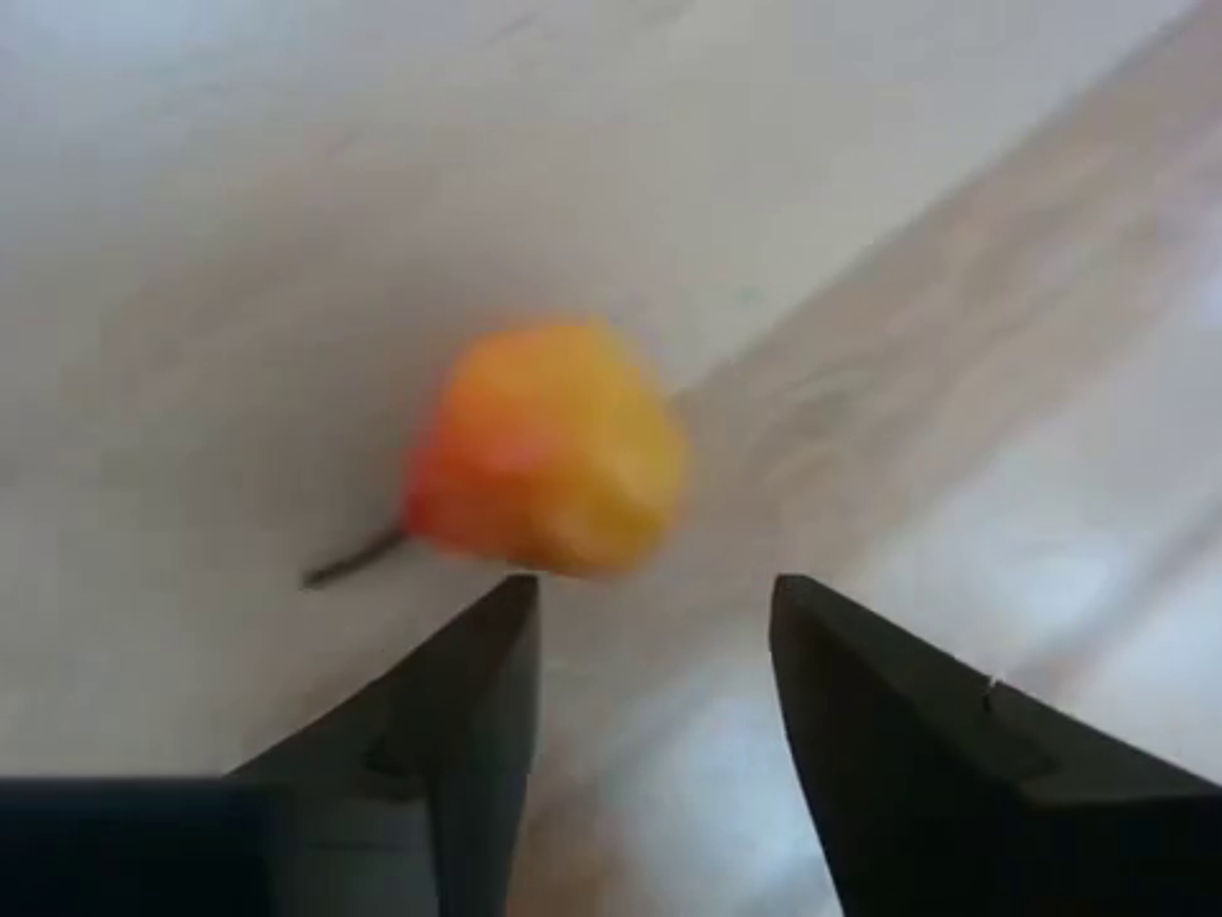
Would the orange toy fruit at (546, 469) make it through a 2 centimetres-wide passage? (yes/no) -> No
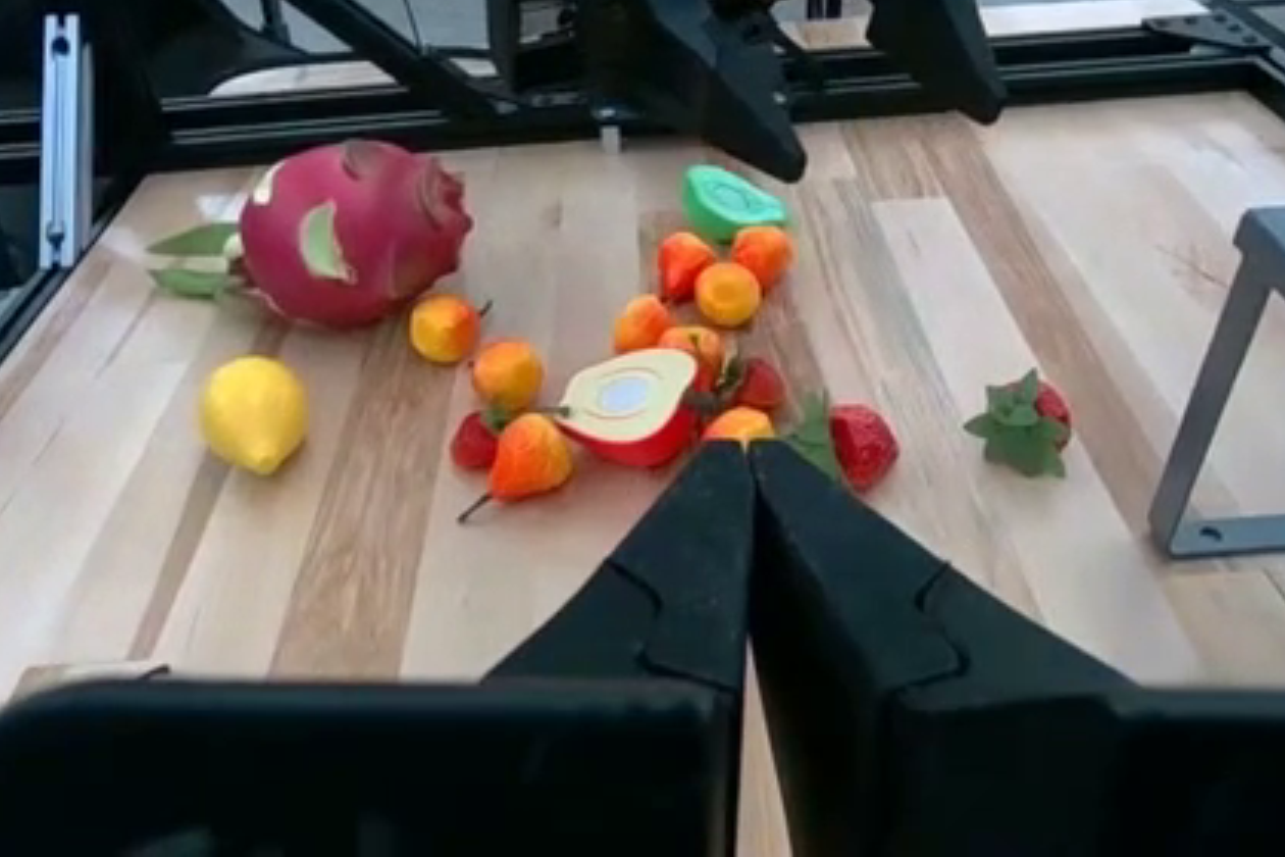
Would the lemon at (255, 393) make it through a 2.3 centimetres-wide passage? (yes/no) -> No
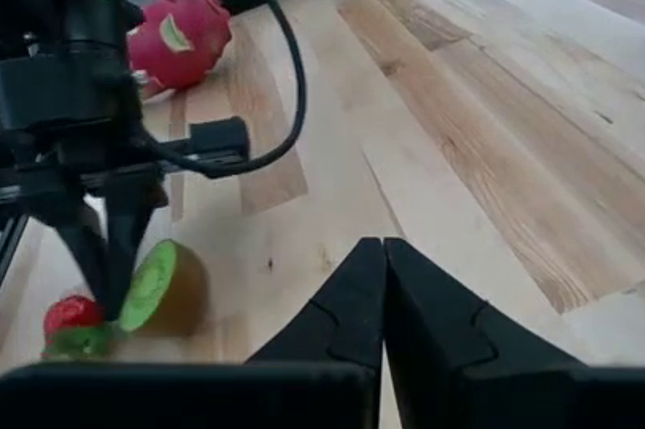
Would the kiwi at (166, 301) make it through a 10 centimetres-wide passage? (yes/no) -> Yes
